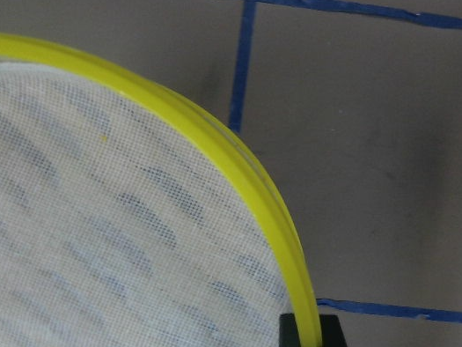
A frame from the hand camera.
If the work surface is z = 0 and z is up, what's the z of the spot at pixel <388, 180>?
Approximately 0.0 cm.

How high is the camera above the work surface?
Approximately 32.6 cm.

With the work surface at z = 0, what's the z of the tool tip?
Approximately 17.6 cm.

